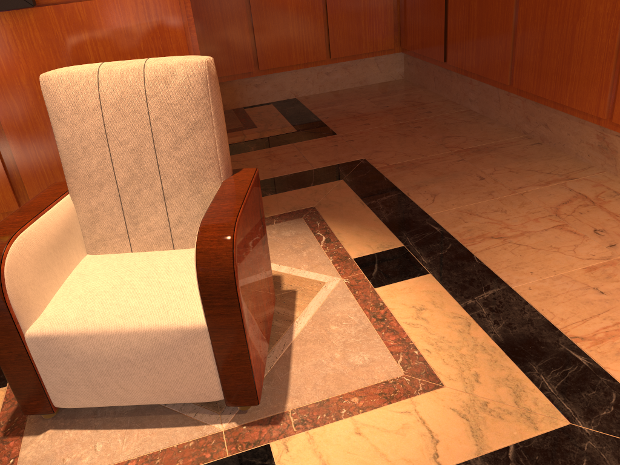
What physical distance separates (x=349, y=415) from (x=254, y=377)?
30cm

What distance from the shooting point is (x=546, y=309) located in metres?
1.91

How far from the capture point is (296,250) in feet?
7.95

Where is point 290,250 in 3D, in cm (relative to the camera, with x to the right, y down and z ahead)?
(-9, 18, 243)

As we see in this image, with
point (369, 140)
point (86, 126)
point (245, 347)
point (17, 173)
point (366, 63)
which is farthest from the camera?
point (366, 63)

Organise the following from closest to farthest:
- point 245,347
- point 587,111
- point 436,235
point 245,347 < point 436,235 < point 587,111

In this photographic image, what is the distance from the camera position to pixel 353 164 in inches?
127

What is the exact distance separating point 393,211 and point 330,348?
1.02 meters

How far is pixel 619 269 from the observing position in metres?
2.07

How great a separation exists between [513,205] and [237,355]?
1.68m

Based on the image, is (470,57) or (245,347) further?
(470,57)

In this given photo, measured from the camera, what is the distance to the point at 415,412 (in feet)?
5.13

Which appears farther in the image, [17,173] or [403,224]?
[403,224]

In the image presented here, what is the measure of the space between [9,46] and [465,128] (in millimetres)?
2708

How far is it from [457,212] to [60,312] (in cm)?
180

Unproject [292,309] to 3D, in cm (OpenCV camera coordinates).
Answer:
(-7, 38, 205)

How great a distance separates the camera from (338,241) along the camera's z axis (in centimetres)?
246

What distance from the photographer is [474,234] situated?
2406 millimetres

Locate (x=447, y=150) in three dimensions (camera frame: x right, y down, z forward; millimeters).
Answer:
(846, -372, 3297)

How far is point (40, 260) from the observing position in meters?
1.57

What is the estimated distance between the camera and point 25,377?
1.56 metres

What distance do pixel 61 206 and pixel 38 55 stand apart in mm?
659
